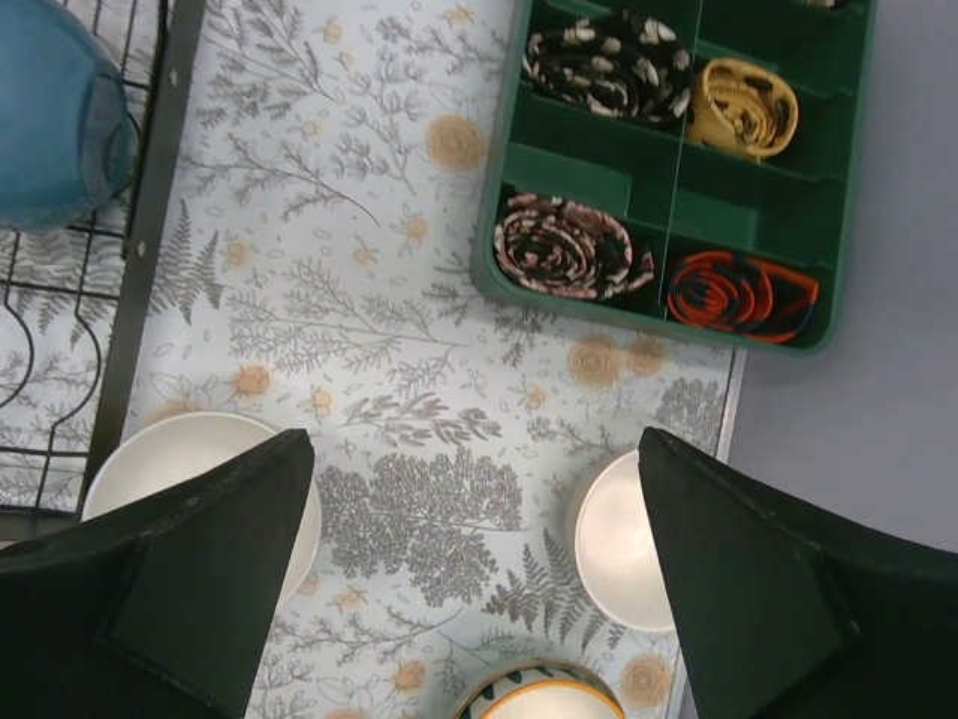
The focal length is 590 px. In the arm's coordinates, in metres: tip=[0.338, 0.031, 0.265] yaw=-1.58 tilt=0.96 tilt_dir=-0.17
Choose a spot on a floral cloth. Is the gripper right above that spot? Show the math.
Floral cloth: at (318, 306)
Spot straight below the gripper: (393, 419)
Error right in the image: about -0.051 m
Error up in the image: about 0.074 m
Image right, in the arm's axes = (cos(yaw), sin(yaw)) = (cos(-1.58), sin(-1.58)) = (-0.009, -1.000)
Image up, in the arm's axes = (-sin(yaw), cos(yaw)) = (1.000, -0.009)
Move = error right * image right + error up * image up = -0.051 * (-0.009, -1.000) + 0.074 * (1.000, -0.009) = (0.074, 0.050) m
Target = tip + move = (0.338, 0.031) + (0.074, 0.050) = (0.412, 0.081) m
Length of the move = sqrt(0.074^2 + 0.050^2) = 0.089 m
Lined up (within 0.02 m)? 0.089 >= 0.02, so no
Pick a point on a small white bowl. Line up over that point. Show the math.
Small white bowl: at (606, 520)
Spot straight below the gripper: (393, 419)
Error right in the image: about 0.154 m
Error up in the image: about -0.073 m
Image right, in the arm's axes = (cos(yaw), sin(yaw)) = (cos(-1.58), sin(-1.58)) = (-0.009, -1.000)
Image up, in the arm's axes = (-sin(yaw), cos(yaw)) = (1.000, -0.009)
Move = error right * image right + error up * image up = 0.154 * (-0.009, -1.000) + (-0.073) * (1.000, -0.009) = (-0.074, -0.153) m
Target = tip + move = (0.338, 0.031) + (-0.074, -0.153) = (0.264, -0.122) m
Length of the move = sqrt((-0.074)^2 + (-0.153)^2) = 0.170 m
Lined up to begin with (within 0.02 m)? 0.170 >= 0.02, so no
